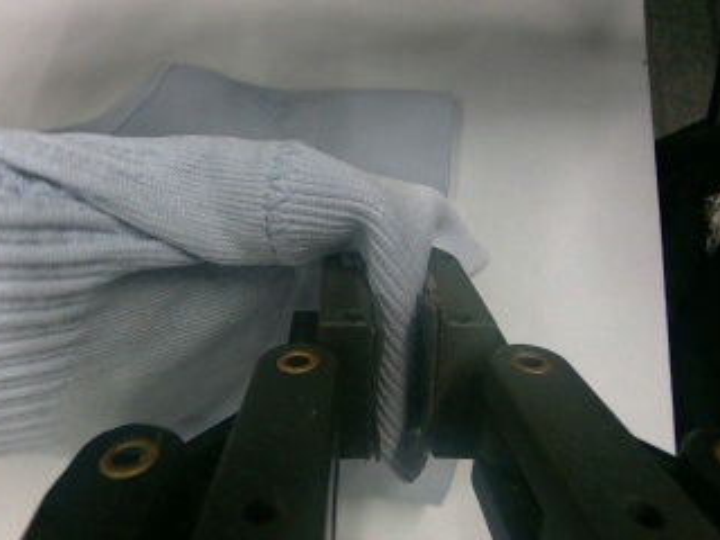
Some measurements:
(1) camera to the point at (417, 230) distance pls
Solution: About 106 millimetres.
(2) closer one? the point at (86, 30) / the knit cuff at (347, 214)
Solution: The knit cuff at (347, 214).
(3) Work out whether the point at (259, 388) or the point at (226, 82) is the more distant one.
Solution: The point at (226, 82).
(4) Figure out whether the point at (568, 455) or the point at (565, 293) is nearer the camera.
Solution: The point at (568, 455).
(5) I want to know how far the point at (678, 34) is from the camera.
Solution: About 1076 millimetres.
